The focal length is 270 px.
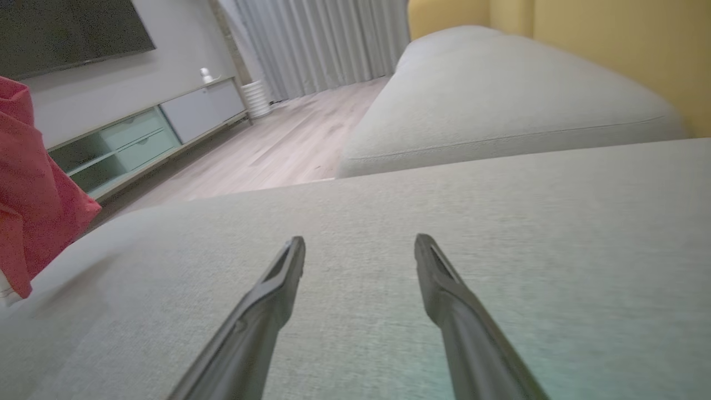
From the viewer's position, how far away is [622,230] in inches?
6.29

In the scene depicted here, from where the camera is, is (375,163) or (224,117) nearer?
(375,163)

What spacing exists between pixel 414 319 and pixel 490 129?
1.269 feet

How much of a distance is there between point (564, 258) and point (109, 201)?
2.65m

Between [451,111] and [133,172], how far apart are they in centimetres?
206.4

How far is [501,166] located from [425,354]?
8.47 inches

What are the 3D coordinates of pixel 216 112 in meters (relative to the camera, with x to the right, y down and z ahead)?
(-1.250, -0.989, 2.435)

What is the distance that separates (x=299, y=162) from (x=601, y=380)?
1.56 metres

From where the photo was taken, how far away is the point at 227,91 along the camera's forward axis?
8.411ft

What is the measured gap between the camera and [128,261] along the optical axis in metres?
0.30

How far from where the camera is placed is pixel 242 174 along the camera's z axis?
1.65m

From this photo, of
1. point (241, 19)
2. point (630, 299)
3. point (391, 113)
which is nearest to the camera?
point (630, 299)

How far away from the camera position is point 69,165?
159.1 centimetres

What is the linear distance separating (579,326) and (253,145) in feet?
7.65

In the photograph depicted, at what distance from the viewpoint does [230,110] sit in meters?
2.59

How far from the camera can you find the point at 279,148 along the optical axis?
6.190 ft

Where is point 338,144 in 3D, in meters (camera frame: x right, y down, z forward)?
(-0.106, -0.471, 1.643)

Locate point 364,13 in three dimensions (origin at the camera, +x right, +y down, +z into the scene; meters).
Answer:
(0.093, -2.286, 2.936)

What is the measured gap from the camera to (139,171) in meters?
1.79

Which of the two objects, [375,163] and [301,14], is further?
[301,14]

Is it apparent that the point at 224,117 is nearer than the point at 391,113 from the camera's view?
No

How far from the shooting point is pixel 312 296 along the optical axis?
17.9 cm

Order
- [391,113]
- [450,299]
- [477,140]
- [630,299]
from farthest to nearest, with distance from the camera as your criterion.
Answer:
[391,113]
[477,140]
[630,299]
[450,299]
